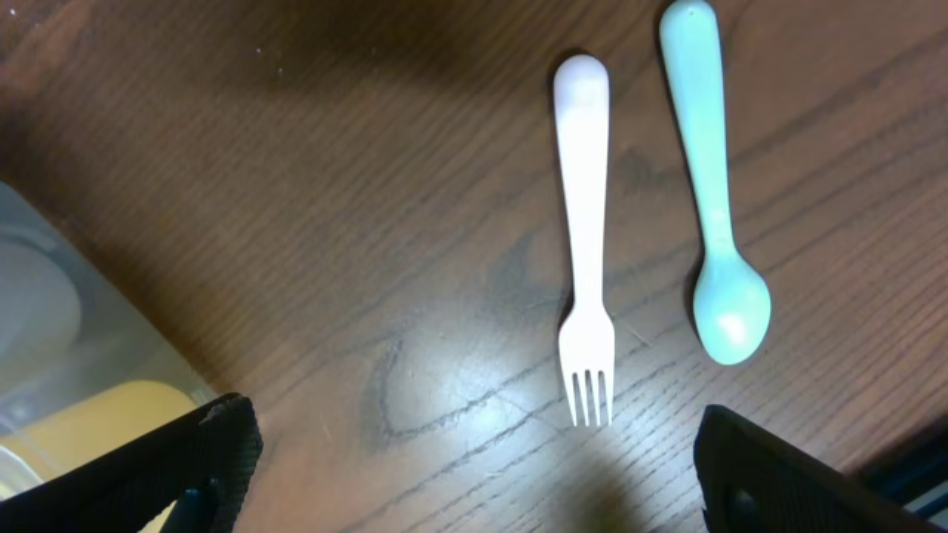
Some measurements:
What is the two-direction offset between the gripper axis and the fork @ (581, 80)? Use centimeters. Answer in a sentence.
Move 4.3 centimeters right and 5.9 centimeters up to align with the fork @ (581, 80).
If the gripper were to line up with the spoon @ (732, 295), would it shift left or right? Tell me briefly.
Going by the photo, right.
After going 30 centimeters forward, am I still short of the fork @ (581, 80)? Return a boolean.
False
